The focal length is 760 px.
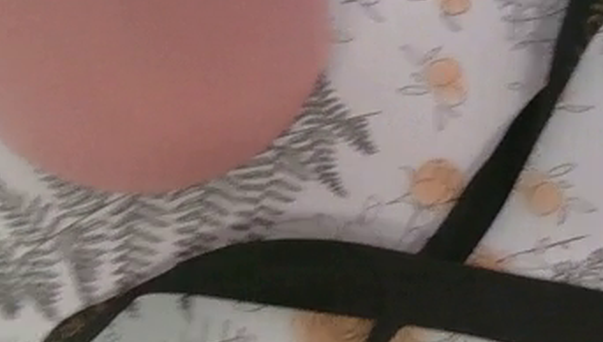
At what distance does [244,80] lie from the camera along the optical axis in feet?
0.75

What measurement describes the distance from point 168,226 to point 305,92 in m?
0.07

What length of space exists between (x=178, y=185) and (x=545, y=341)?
0.13m

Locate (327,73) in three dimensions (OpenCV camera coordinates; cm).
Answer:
(1.1, -3.5, 29.0)

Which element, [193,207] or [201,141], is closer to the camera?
[201,141]

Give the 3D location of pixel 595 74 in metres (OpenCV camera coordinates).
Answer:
(0.110, -0.037, 0.277)

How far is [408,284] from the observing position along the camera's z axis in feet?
0.81

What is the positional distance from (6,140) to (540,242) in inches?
7.06

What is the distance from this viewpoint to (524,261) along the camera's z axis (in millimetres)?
252

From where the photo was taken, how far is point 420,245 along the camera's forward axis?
10.21 inches

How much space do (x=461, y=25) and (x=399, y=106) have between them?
4.2cm

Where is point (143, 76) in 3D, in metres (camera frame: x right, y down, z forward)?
(-0.039, -0.023, 0.211)

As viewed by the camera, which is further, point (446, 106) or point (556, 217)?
point (446, 106)

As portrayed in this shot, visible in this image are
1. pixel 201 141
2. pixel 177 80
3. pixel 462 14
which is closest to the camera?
pixel 177 80

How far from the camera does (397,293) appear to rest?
24.9 centimetres

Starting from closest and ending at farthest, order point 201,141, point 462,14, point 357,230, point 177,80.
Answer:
point 177,80
point 201,141
point 357,230
point 462,14

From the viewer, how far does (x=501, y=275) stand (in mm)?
246

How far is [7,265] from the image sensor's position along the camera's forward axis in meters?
0.28

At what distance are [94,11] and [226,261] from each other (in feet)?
0.33

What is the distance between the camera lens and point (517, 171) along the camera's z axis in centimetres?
26.3

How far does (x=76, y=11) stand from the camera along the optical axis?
187 mm

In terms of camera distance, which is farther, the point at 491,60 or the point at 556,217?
the point at 491,60
